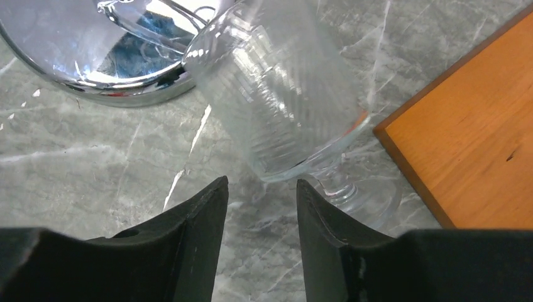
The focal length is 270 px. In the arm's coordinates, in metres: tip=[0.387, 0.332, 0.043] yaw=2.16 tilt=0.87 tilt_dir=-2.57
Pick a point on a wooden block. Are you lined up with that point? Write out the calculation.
Wooden block: pixel (456, 136)
Where the gripper would land if lowered vertically: (261, 178)
Offset right in the picture ≈ 0.118 m
Offset up in the picture ≈ 0.027 m
Picture right, in the arm's axes = (cos(yaw), sin(yaw)) = (cos(2.16), sin(2.16)) = (-0.556, 0.831)
Picture up, in the arm's axes = (-sin(yaw), cos(yaw)) = (-0.831, -0.556)
Move = offset right × picture right + offset up × picture up = 0.118 × (-0.556, 0.831) + 0.027 × (-0.831, -0.556) = (-0.088, 0.083) m
Goal = tip + move = (0.387, 0.332) + (-0.088, 0.083) = (0.299, 0.415) m
Length of the move = √((-0.088)² + 0.083²) = 0.121 m
Lined up (within 0.02 m)? 0.121 ≥ 0.02, so no
